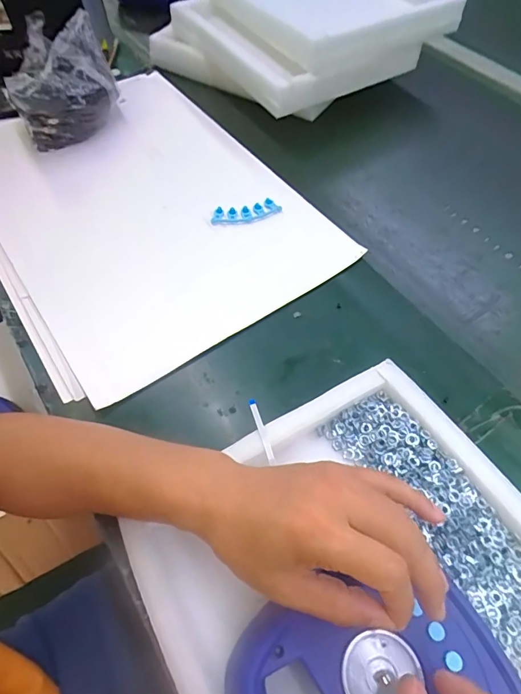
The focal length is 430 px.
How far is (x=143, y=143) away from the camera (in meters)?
0.750

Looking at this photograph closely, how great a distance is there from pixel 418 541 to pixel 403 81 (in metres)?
0.747

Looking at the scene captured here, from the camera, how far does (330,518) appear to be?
0.251 metres

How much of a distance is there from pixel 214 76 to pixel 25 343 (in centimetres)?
66.2

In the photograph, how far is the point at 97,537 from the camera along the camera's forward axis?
0.840 m

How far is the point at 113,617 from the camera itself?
1.630ft

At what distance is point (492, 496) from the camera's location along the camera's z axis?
366 millimetres

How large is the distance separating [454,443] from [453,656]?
0.163 metres

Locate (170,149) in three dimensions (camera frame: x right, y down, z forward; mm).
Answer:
(-158, -348, 762)

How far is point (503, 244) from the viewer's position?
580 millimetres

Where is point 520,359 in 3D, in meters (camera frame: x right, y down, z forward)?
(0.292, 0.014, 0.487)

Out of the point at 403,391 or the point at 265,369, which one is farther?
the point at 265,369

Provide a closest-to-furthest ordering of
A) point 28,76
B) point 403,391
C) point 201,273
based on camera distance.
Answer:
point 403,391 → point 28,76 → point 201,273

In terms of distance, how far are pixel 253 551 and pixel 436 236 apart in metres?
0.492

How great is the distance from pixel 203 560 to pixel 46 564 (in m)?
0.638

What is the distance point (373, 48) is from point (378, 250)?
1.089ft

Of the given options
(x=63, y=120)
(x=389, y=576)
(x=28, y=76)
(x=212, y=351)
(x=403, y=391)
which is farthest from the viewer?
(x=63, y=120)

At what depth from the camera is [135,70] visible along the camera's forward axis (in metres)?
0.816

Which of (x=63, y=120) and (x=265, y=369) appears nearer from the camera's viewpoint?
(x=265, y=369)

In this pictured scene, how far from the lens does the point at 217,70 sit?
83.3 cm

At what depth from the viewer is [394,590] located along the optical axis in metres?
0.243

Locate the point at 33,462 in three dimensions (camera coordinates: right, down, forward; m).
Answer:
(-0.179, 0.091, 0.343)

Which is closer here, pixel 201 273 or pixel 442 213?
pixel 442 213
